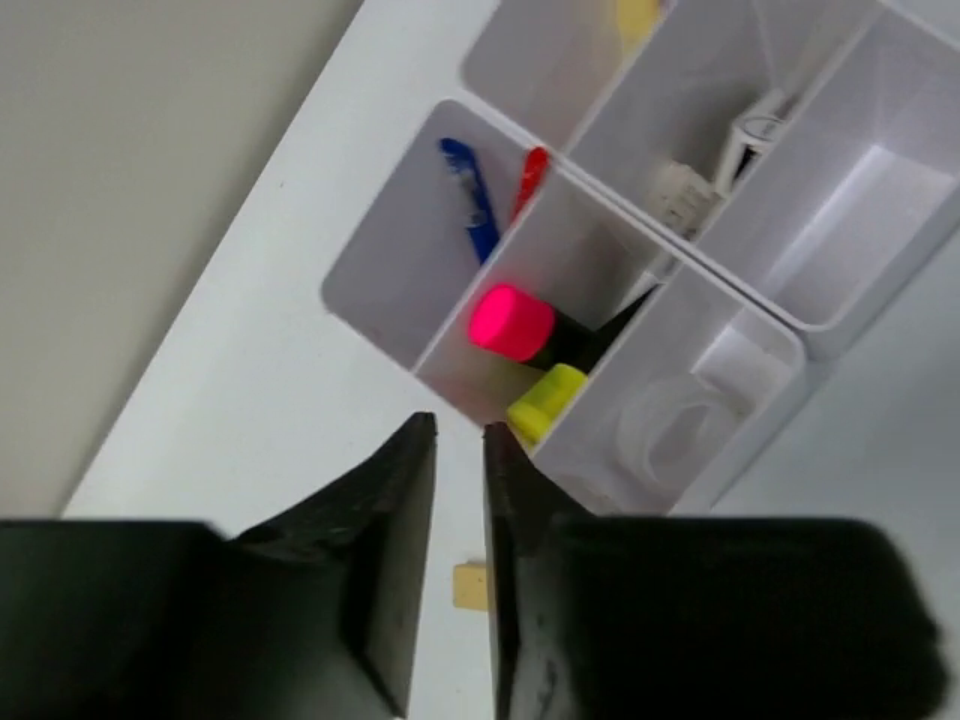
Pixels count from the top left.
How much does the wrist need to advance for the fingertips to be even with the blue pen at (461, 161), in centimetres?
Roughly 10.8 cm.

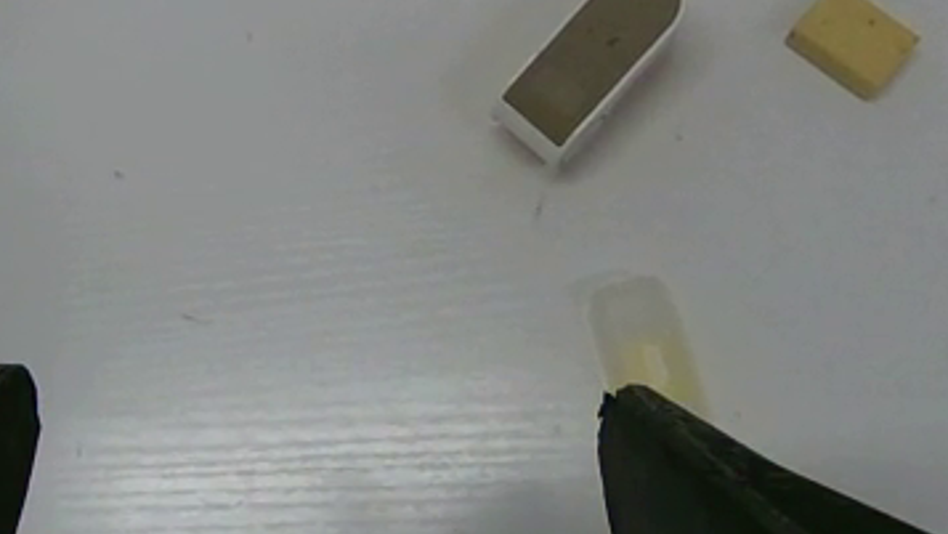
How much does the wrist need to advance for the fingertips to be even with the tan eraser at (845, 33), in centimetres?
Roughly 18.4 cm.

